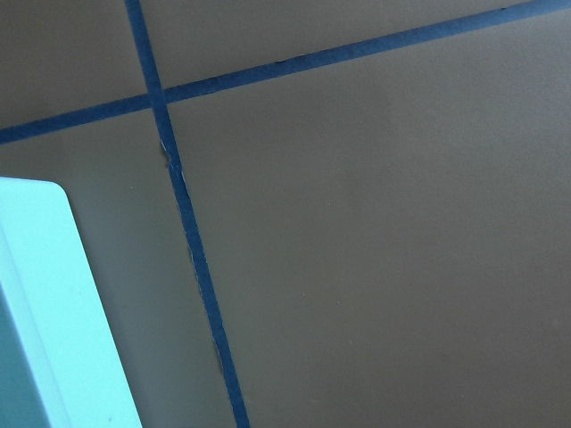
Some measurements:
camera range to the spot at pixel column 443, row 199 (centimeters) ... 30
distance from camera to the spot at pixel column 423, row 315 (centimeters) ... 31
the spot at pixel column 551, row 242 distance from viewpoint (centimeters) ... 30
